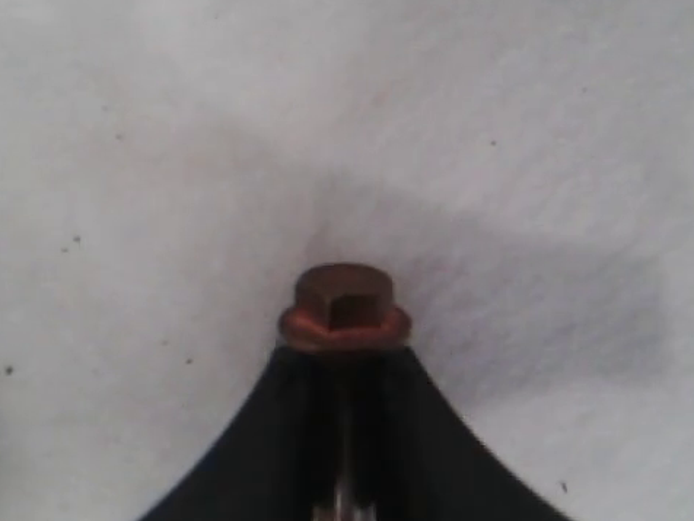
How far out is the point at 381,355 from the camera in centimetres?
11.0

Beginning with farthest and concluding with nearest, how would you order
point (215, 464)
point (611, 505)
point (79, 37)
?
point (611, 505) > point (79, 37) > point (215, 464)

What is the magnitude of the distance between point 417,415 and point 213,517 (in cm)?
3.1

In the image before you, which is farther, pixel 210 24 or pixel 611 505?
pixel 611 505

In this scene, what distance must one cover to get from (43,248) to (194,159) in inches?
1.09

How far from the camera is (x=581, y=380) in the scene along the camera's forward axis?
0.13 meters

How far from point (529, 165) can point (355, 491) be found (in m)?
0.06

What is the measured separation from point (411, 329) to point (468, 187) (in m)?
0.03

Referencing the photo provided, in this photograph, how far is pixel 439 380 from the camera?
124 mm

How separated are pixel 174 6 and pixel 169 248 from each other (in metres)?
0.04

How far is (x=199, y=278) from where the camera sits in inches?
4.60

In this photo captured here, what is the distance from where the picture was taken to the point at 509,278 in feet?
0.40

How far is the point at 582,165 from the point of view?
117mm

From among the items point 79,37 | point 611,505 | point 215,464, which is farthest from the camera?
point 611,505

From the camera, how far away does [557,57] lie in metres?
0.11

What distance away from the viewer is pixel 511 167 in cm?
11.6

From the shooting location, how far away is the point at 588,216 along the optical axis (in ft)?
0.39

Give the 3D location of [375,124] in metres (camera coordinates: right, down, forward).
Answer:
(0.005, -0.022, 0.113)

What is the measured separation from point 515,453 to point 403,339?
0.03m

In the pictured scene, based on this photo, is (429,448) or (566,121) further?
(566,121)

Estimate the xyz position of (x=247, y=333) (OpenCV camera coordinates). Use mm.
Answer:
(-16, 12, 120)

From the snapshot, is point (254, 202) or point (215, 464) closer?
point (215, 464)

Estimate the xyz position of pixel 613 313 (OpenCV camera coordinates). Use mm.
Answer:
(45, 9, 124)
